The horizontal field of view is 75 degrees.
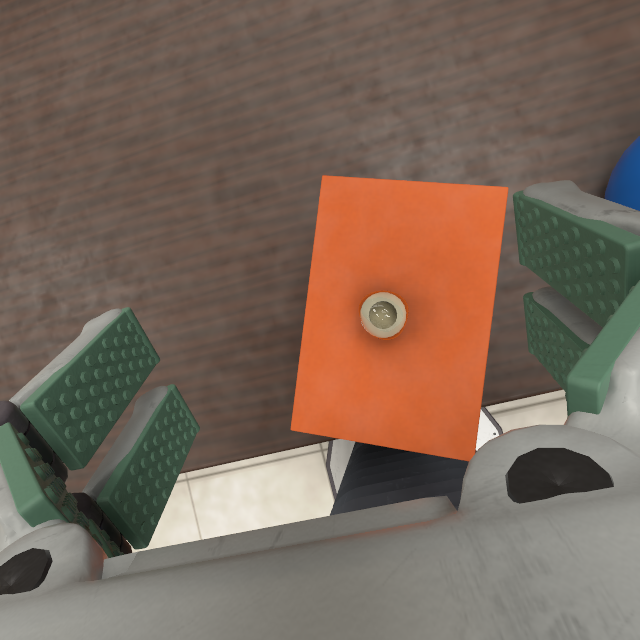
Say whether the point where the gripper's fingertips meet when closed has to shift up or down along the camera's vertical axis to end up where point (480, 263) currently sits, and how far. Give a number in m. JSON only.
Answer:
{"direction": "up", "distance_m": 0.068}

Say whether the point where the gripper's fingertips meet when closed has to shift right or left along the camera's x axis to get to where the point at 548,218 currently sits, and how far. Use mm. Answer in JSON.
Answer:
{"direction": "right", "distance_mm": 47}

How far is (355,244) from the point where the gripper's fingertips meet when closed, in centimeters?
39.5

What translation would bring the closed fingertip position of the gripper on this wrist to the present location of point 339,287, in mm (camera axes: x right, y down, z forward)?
(20, -42, 384)

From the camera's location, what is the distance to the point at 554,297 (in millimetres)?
113

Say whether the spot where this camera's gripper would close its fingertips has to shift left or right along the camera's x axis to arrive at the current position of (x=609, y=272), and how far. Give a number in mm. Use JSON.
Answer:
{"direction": "right", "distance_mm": 48}

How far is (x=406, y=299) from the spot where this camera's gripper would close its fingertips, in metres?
0.38

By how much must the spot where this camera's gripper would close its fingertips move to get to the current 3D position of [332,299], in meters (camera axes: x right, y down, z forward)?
(0.012, -0.028, 0.386)

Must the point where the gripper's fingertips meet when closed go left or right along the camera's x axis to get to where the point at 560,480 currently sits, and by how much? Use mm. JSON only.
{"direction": "right", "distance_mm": 17}

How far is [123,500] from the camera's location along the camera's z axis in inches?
4.14

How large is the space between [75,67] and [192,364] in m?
0.59

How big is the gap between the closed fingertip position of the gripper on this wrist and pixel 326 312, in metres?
0.39

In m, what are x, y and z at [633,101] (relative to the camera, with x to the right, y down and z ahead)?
(0.453, -0.316, 0.606)

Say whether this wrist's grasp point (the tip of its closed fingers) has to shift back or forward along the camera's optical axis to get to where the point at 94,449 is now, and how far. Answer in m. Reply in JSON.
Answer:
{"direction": "back", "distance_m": 0.029}

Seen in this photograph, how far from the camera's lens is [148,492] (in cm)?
11.4

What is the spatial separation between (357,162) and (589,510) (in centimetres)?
69.7

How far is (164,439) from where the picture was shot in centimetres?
12.7

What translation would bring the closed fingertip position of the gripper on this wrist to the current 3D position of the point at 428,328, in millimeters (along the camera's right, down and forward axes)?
(124, 8, 365)

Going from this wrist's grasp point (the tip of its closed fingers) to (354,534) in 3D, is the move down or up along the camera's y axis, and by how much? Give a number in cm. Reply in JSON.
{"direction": "down", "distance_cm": 1.7}

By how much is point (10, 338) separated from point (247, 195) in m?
0.52
